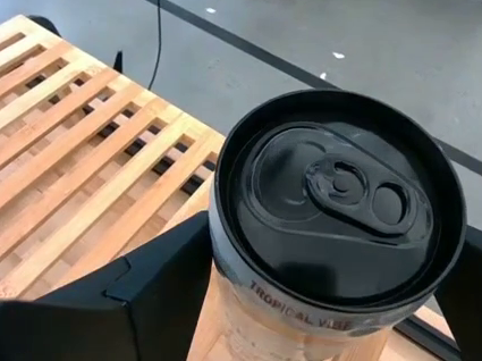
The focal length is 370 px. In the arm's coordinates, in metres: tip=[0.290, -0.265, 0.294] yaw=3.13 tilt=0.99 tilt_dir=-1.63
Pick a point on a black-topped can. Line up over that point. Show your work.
Black-topped can: at (337, 201)
Going straight down, the gripper lands at: (321, 222)
Error right in the picture ≈ -0.001 m
Error up in the picture ≈ -0.007 m, ignoring height (the point only appears above the landing spot because of the viewpoint)
Picture right, in the arm's axes = (cos(yaw), sin(yaw)) = (cos(3.13), sin(3.13)) = (-1.000, 0.012)
Picture up, in the arm's axes = (-sin(yaw), cos(yaw)) = (-0.012, -1.000)
Move = error right × picture right + error up × picture up = -0.001 × (-1.000, 0.012) + (-0.007) × (-0.012, -1.000) = (0.001, 0.007) m
Target = tip + move = (0.290, -0.265) + (0.001, 0.007) = (0.291, -0.258) m
Length of the move = √(0.001² + 0.007²) = 0.007 m
Already lined up (within 0.02 m)? 0.007 < 0.02, so yes
